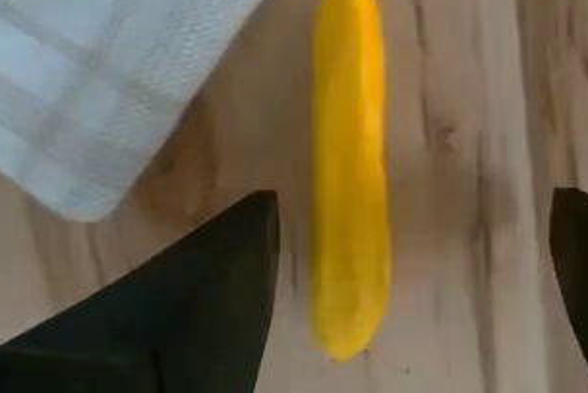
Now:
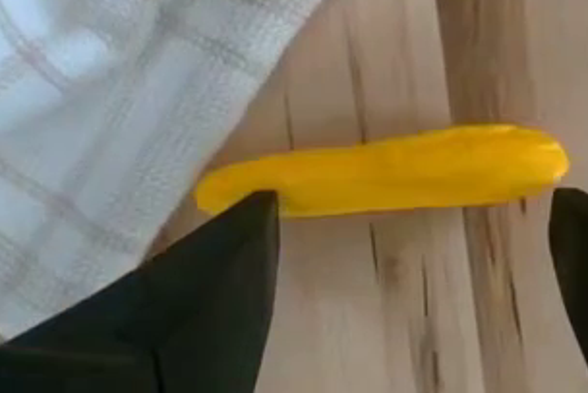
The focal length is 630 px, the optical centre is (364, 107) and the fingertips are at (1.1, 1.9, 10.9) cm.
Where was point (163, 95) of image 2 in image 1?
out of view
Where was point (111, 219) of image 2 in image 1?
[146, 75]
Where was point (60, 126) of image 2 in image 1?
out of view
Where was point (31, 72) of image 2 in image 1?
out of view
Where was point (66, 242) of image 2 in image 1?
[98, 100]
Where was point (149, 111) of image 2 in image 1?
out of view
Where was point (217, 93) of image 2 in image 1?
out of view
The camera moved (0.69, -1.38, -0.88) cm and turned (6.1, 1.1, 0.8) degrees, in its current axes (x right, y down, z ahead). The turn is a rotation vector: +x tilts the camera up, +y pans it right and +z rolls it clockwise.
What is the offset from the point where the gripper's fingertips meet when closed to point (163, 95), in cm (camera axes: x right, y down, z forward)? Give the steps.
Same point in image 1: out of view, so can't triangulate
Depth by eye ≈ 11.3 cm
Right of the camera = (x − centre x) × depth ÷ focal length = (163 − 364) × 11.3 ÷ 630 = -3.6 cm
Down from the camera = (y − centre y) × depth ÷ focal length = (95 − 107) × 11.3 ÷ 630 = -0.2 cm
Offset = (right, down, depth) − fingertips = (-3.6, -0.2, 11.3) − (1.1, 1.9, 10.9) = (-4.7, -2.1, 0.4) cm
Would the fingertips close on that exact spot? maybe
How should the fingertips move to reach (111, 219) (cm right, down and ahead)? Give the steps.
Same point in image 1: (146, 75)
Lens distortion: small
With the camera's turn undone = (146, 75) rotated by (-6.1, -1.1, -0.8) degrees = (132, 145)
Parallax in y = 145 − 219 = -74 px
Pixels from centre = 145 − 107 = 38 px
Depth = (focal length × move down − pixels from centre × move ahead) ÷ parallax = (630 × (-1.38) − 38 × (-0.88)) ÷ (-74) = (-869.4 − (-33.44)) ÷ (-74) = -835.96 ÷ (-74) = 11.3 cm
Right of the camera = (x − centre x) × depth ÷ focal length = (111 − 364) × 11.3 ÷ 630 = -4.5 cm
Down from the camera = (y − centre y) × depth ÷ focal length = (219 − 107) × 11.3 ÷ 630 = 2.0 cm
Offset = (right, down, depth) − fingertips = (-4.5, 2.0, 11.3) − (1.1, 1.9, 10.9) = (-5.6, 0.1, 0.4) cm
Would the fingertips close on that exact spot? no
